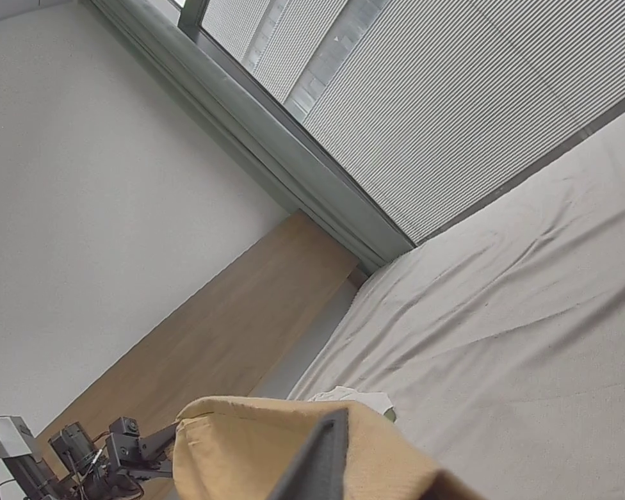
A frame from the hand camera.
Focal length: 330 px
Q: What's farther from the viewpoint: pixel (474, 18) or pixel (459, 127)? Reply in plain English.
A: That's pixel (459, 127).
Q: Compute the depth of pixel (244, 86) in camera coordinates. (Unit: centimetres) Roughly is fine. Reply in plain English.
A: 147 centimeters, roughly.
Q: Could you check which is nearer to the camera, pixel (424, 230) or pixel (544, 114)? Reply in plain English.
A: Pixel (544, 114) is closest.
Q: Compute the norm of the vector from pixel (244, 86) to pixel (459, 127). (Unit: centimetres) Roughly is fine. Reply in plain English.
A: Roughly 100 centimeters.
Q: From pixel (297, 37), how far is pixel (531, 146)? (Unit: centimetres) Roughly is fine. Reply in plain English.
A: My estimate is 103 centimeters.
